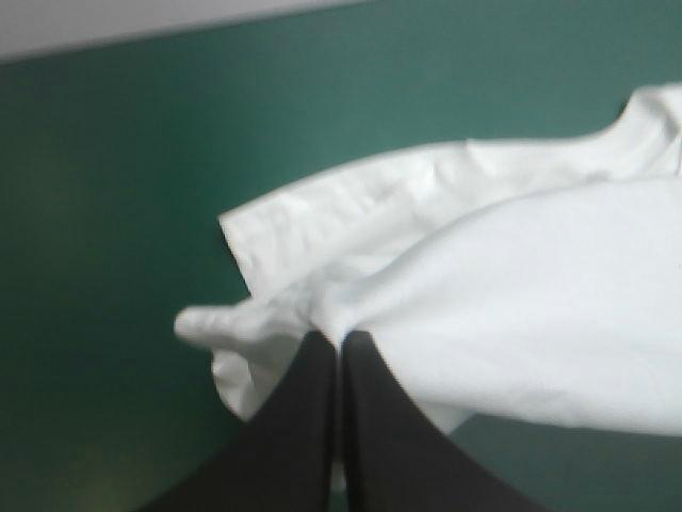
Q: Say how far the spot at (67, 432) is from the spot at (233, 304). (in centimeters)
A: Roughly 12 centimeters.
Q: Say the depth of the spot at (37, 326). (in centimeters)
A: Roughly 33 centimeters.
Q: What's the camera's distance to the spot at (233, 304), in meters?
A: Roughly 0.34 meters.
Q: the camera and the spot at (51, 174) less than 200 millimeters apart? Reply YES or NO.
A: NO.
